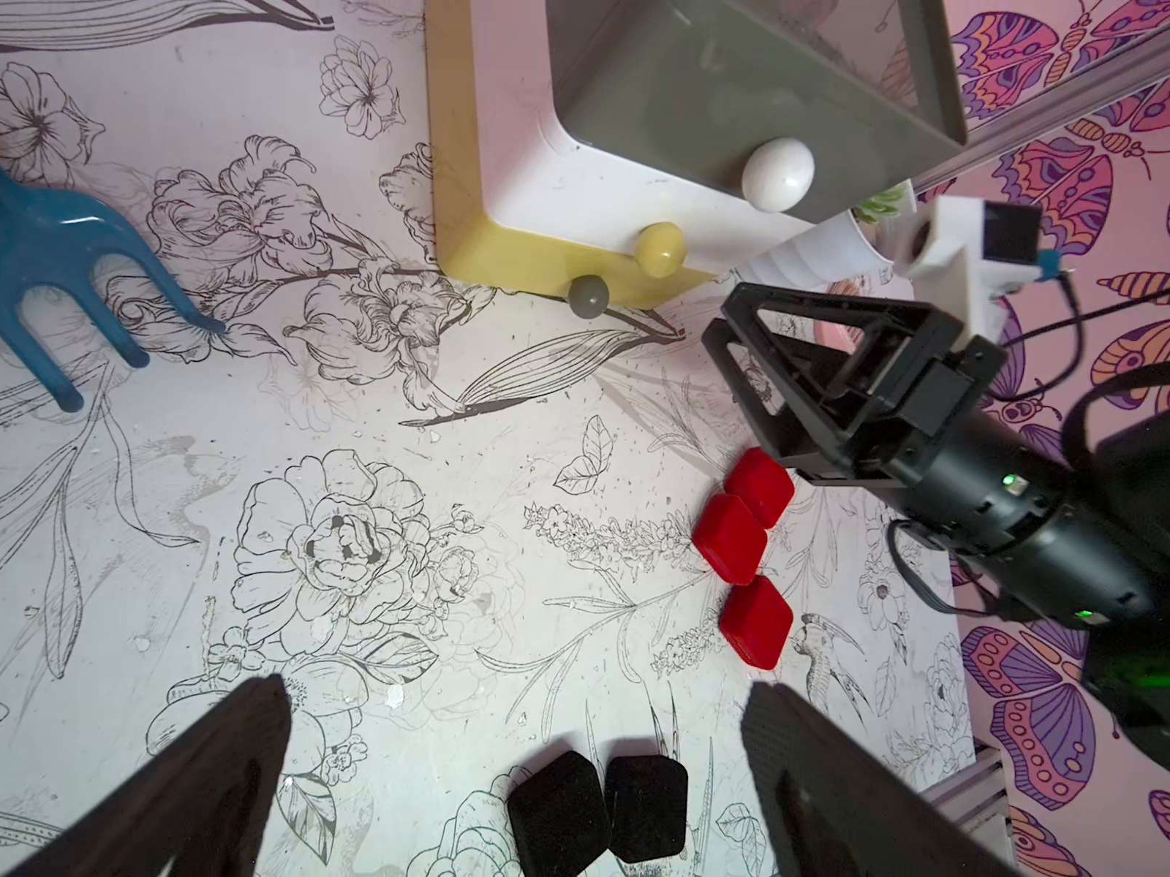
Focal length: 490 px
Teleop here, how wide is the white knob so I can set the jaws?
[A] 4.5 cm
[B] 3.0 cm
[B]
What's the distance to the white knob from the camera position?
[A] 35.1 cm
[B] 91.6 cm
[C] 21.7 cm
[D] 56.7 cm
[C]
